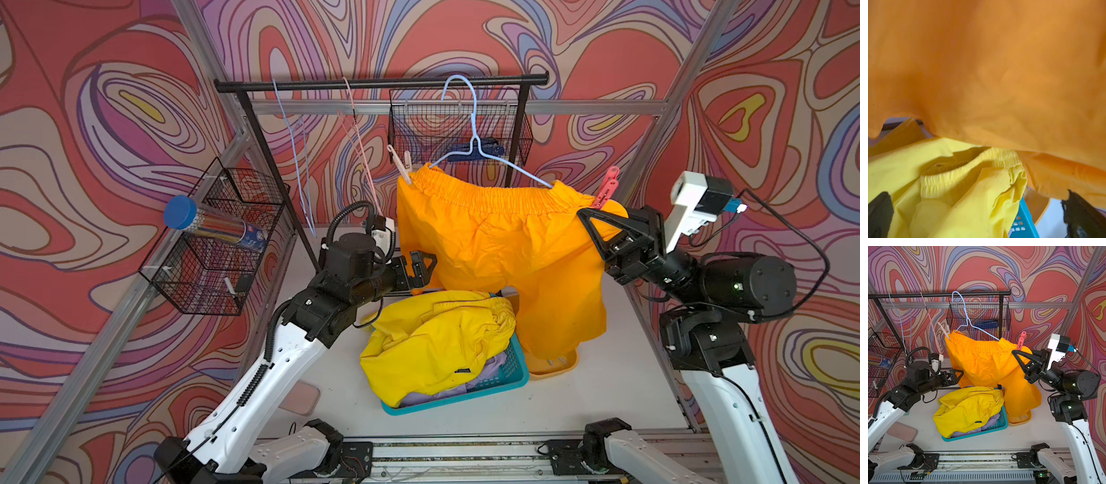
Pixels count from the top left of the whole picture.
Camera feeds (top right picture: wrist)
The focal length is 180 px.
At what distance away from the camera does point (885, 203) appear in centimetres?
8.8

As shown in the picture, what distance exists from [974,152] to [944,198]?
10.6cm

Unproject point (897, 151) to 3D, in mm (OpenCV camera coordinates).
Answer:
(-135, 45, 259)

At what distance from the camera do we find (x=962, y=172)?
279mm

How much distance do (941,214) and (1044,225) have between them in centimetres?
42.2

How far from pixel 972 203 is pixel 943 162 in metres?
0.09

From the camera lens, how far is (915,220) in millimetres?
244

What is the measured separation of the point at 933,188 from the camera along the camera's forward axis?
25.6 cm

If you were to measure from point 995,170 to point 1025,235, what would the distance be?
0.584 feet

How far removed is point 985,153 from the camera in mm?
335

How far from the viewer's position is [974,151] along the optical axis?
348mm

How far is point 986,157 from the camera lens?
335 mm

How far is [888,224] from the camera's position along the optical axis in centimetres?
9.3

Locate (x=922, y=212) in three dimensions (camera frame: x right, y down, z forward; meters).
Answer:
(-0.089, 0.117, 0.244)

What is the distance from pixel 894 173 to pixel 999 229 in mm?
180

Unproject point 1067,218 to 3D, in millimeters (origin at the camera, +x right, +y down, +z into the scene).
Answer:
(43, 50, 102)

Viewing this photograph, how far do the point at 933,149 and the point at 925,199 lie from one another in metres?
0.07

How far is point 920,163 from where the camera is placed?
10.90 inches
